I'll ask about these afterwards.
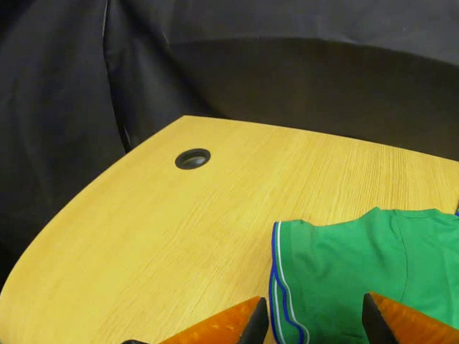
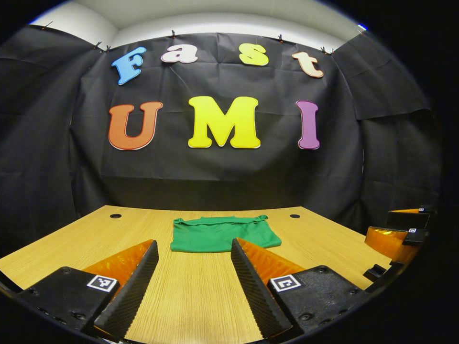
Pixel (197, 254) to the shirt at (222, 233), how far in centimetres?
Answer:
14 cm
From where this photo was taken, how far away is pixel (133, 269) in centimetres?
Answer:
7 cm
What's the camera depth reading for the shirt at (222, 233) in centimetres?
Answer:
47 cm
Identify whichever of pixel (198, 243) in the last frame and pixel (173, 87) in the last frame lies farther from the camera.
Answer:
pixel (173, 87) in the last frame
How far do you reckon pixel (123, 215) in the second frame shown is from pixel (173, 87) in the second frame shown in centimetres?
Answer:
73 cm
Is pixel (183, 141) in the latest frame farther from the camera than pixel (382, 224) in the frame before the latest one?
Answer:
yes
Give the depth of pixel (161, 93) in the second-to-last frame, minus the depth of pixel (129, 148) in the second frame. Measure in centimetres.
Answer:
-16 cm
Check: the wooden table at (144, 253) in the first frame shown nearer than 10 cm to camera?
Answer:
no
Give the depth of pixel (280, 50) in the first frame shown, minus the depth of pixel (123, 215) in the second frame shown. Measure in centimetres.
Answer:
-26 cm
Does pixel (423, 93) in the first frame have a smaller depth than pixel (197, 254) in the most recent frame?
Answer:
yes
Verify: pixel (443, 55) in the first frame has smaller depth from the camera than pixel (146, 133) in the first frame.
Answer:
yes
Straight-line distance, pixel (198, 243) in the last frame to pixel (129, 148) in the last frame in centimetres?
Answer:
56 cm
